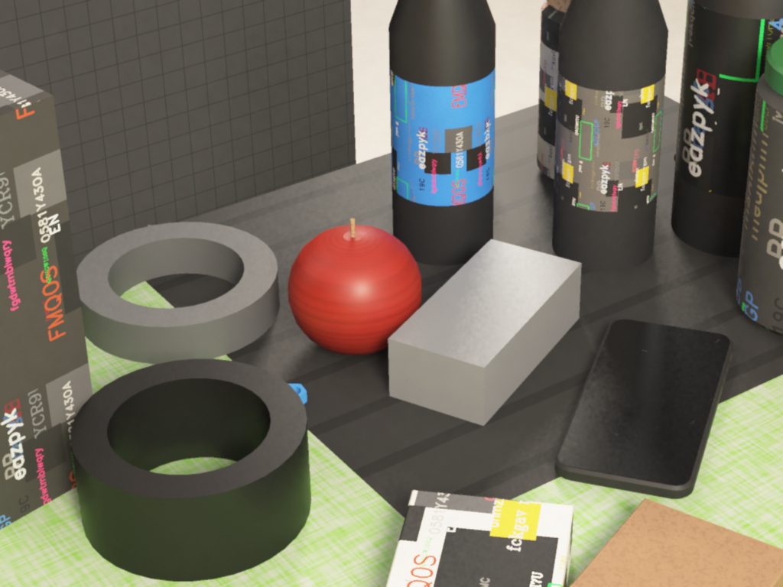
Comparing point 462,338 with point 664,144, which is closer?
point 462,338

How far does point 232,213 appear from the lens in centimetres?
108.4

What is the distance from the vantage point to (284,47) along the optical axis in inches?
58.62

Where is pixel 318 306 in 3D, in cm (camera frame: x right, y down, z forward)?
(-3.8, 0.7, 91.3)

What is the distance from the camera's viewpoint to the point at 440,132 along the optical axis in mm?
980

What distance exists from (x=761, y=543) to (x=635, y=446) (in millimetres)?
100

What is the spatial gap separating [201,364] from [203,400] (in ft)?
0.057

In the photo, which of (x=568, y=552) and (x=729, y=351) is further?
(x=729, y=351)

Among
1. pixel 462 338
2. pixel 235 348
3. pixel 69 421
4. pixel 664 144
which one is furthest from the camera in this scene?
pixel 664 144

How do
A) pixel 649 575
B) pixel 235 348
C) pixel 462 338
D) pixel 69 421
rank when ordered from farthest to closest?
pixel 235 348 → pixel 462 338 → pixel 69 421 → pixel 649 575

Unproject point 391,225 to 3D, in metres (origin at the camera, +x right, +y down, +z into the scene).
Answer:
(0.000, -0.042, 1.068)

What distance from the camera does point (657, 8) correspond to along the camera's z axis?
952mm

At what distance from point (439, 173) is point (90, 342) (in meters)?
0.217

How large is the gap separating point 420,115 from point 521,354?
0.155 metres

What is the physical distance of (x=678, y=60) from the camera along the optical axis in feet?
11.426

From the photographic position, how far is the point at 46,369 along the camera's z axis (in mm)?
812

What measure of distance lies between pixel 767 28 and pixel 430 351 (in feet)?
0.856

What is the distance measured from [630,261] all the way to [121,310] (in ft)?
0.965

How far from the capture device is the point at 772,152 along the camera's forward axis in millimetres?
904

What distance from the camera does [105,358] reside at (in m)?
0.951

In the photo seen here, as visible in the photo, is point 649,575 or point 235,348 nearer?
point 649,575

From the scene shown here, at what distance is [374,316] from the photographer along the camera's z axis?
0.911m

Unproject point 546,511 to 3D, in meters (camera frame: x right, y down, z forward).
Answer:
(0.070, 0.098, 0.789)
